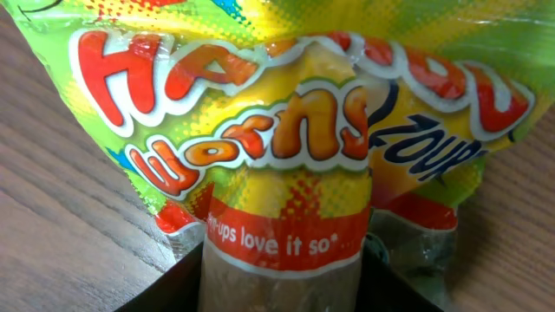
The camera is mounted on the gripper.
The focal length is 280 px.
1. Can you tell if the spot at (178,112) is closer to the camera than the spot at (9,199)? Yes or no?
Yes
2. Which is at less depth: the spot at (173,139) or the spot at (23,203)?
spot at (173,139)
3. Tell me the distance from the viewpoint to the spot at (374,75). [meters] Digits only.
0.062
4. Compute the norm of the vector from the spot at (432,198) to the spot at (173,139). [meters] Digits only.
0.076
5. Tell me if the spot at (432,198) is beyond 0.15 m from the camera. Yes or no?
No
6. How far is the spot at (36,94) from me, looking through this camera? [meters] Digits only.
0.099
